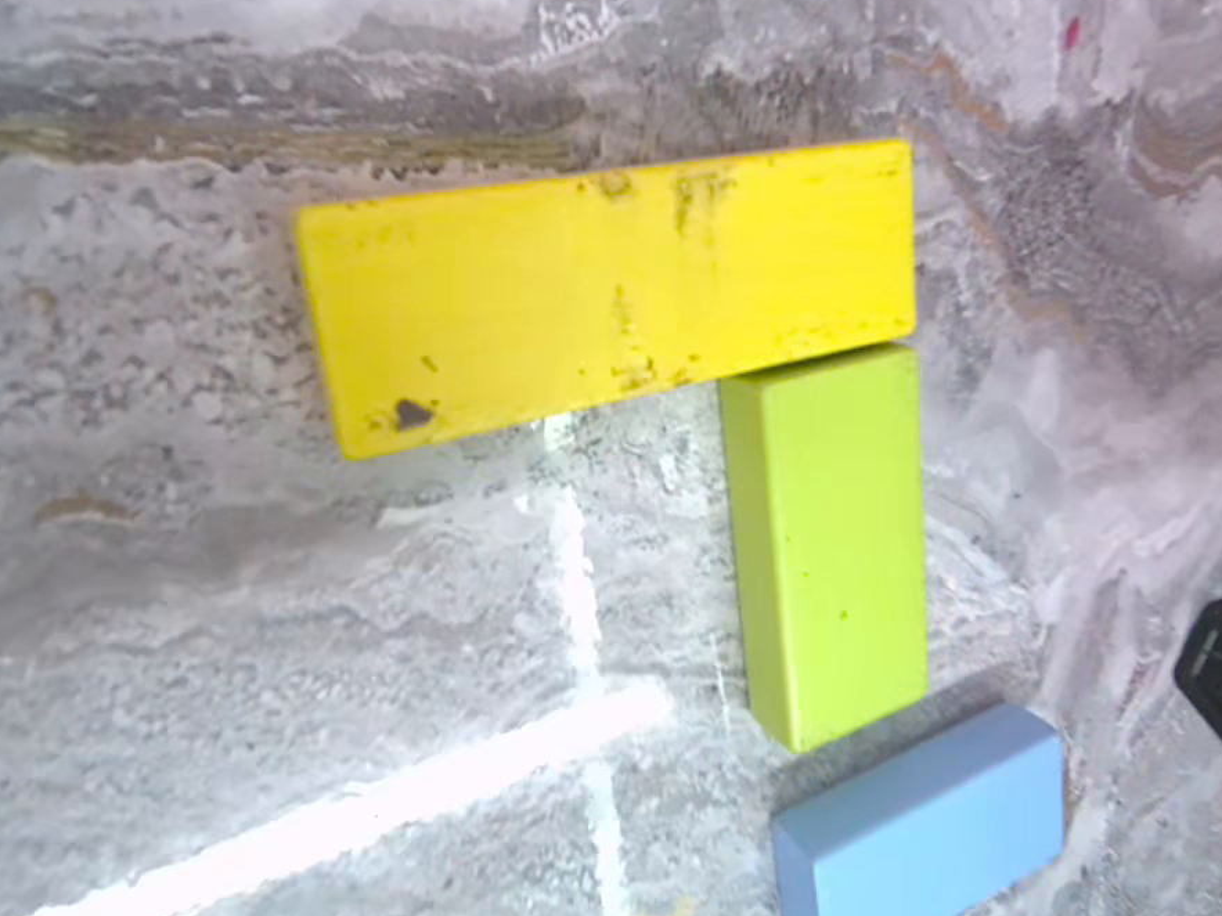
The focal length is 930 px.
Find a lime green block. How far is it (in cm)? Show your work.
Pixel: (829, 537)
Opposite edges: (816, 361), (852, 731)
Apparent size = sqrt((852 - 816)**2 + (731 - 361)**2) = 372 px
Actual size ~ 6.1 cm
Distance from the camera = focal length * actual size / apparent size = 930 * 6.1 / 372 = 15.2 cm
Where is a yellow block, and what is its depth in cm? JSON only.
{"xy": [608, 292], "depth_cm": 12.5}
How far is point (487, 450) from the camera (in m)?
0.137
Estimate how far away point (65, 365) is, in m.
0.111
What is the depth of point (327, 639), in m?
0.132
